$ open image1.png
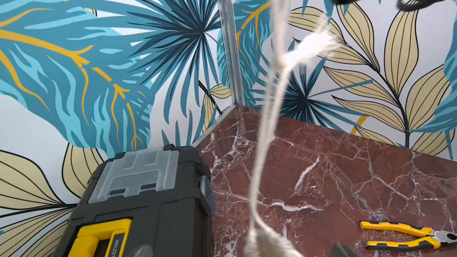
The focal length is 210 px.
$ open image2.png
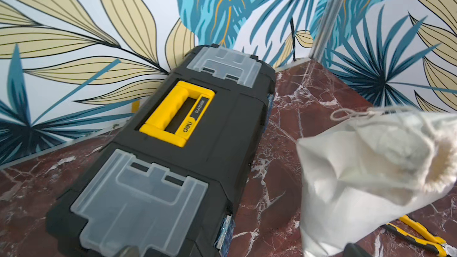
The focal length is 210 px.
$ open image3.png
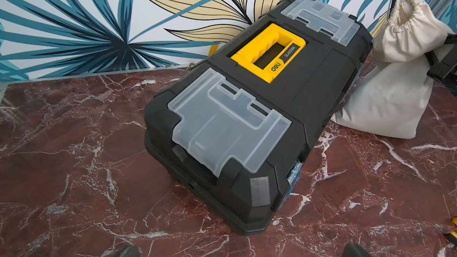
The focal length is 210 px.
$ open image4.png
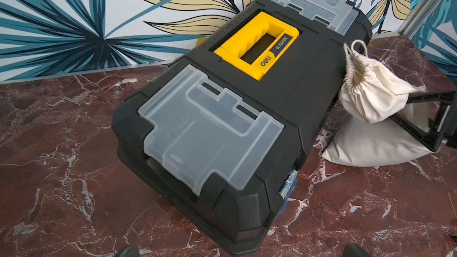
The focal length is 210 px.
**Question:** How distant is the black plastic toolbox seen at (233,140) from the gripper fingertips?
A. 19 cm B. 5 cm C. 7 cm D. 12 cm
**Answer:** D

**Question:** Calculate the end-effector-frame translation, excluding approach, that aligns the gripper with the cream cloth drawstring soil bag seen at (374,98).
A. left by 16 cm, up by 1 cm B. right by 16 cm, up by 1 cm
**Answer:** B

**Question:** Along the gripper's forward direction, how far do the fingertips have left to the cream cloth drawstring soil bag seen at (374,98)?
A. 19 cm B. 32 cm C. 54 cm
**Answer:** A

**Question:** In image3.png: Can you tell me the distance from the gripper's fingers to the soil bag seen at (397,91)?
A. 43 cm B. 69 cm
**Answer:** A

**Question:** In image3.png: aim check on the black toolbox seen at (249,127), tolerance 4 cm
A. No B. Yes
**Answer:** B

